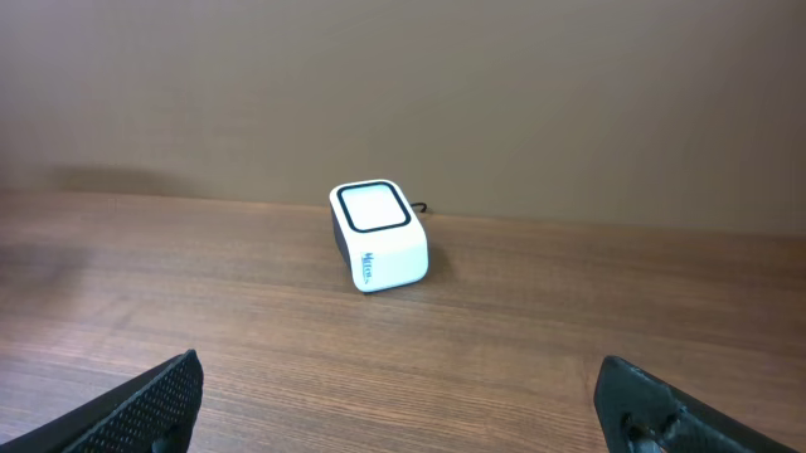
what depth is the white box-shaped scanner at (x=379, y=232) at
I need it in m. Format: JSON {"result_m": 0.446}
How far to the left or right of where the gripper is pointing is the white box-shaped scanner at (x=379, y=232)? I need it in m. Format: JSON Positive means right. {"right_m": -0.023}
